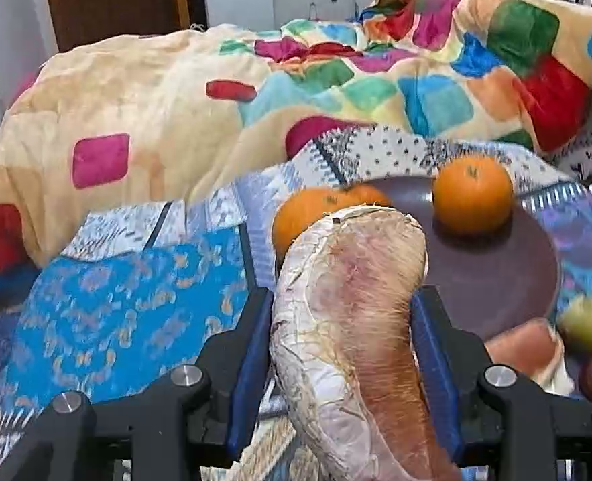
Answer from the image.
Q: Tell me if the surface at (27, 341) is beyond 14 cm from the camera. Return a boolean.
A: true
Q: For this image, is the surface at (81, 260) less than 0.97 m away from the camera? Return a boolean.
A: true
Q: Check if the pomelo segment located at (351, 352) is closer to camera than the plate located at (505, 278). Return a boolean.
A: true
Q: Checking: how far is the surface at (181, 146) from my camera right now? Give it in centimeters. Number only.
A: 52.9
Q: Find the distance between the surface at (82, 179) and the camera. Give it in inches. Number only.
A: 20.3
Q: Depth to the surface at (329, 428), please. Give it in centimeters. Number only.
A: 9.2
